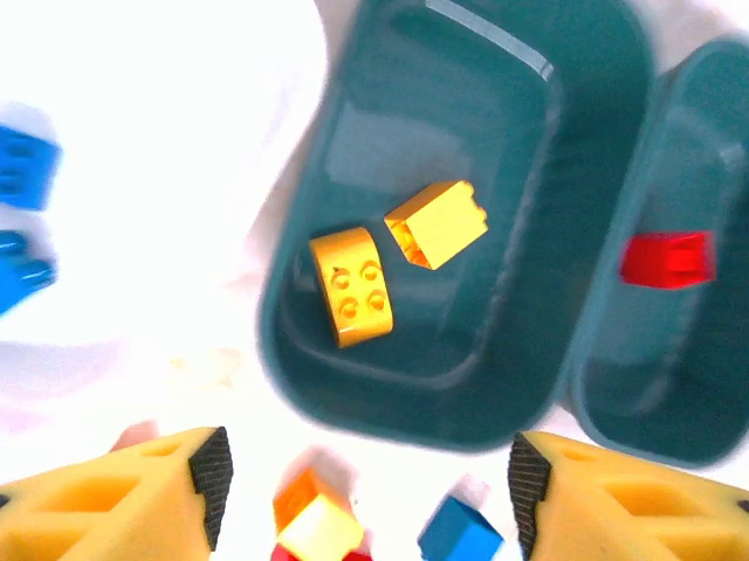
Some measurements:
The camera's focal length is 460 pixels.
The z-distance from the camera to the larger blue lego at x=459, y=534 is 28 centimeters.
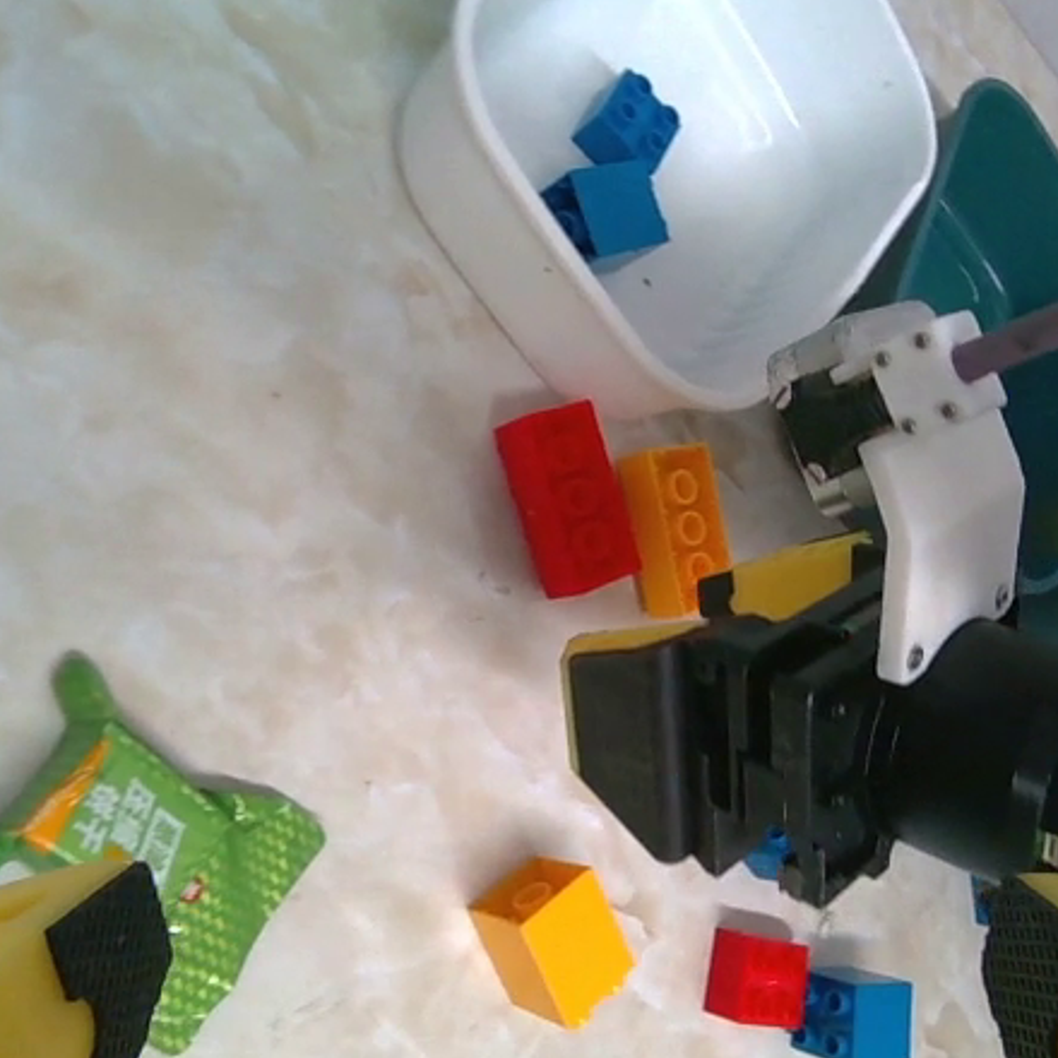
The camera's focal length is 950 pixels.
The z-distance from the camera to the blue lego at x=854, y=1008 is 37 centimeters.
